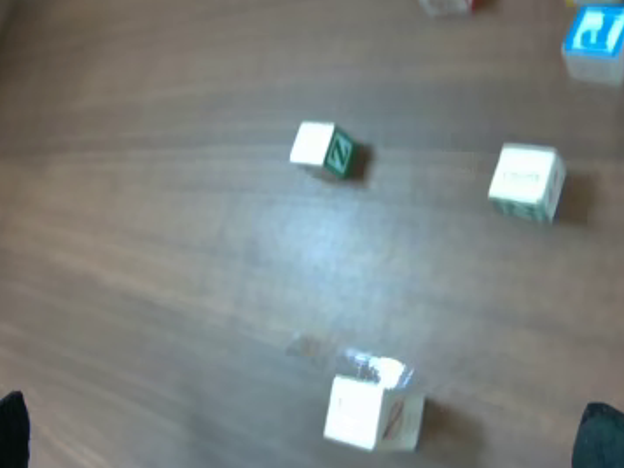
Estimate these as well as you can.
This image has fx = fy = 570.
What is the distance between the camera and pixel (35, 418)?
0.526 metres
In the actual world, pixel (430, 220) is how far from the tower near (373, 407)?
0.132 metres
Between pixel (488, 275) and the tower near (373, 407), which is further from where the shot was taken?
pixel (488, 275)
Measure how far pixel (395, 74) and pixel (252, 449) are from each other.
0.284 metres
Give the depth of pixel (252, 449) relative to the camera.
0.384 metres
